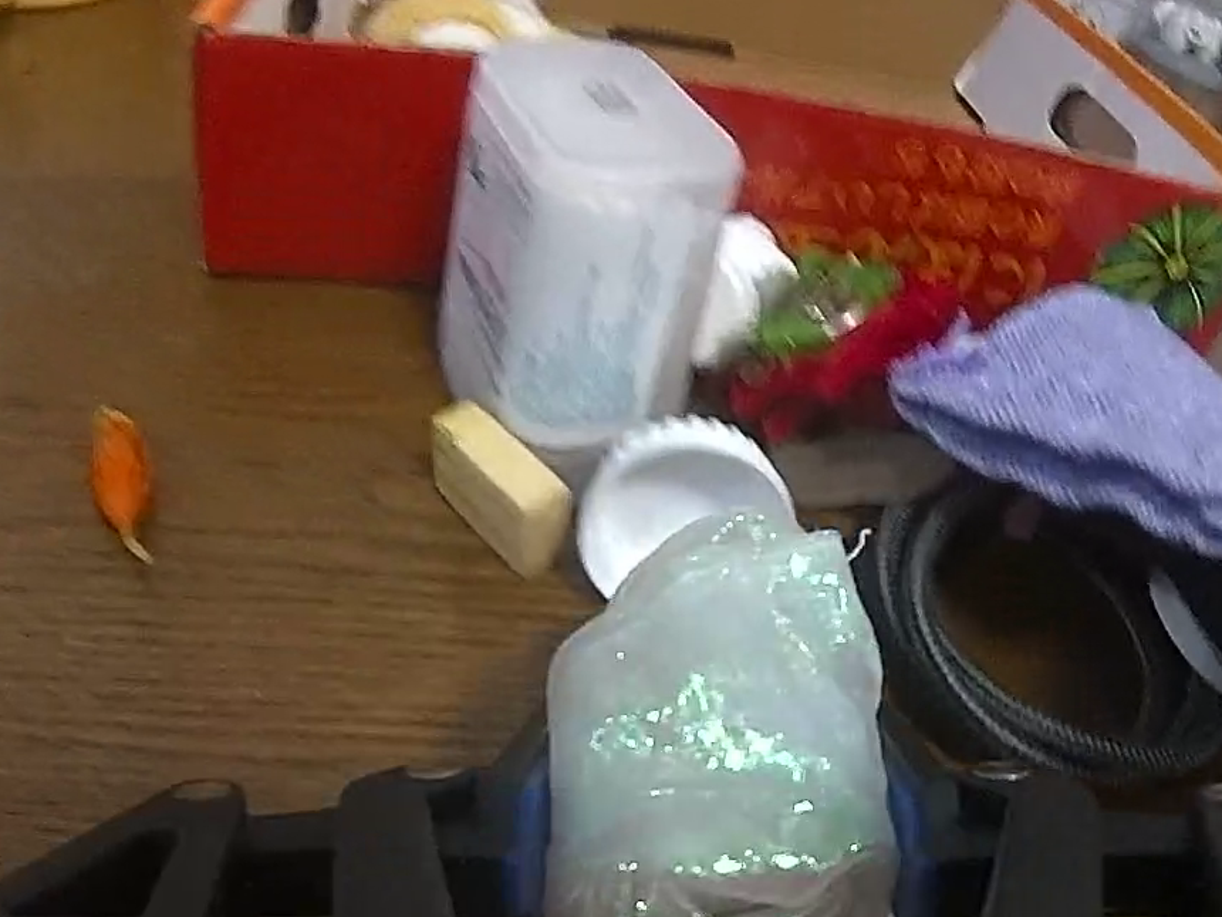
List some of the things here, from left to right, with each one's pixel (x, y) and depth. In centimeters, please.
1. orange chili pepper: [121, 474]; 19.2 cm
2. beige rectangular block: [506, 494]; 20.0 cm
3. clear plastic container: [593, 195]; 18.2 cm
4. white bottle cap: [662, 478]; 19.8 cm

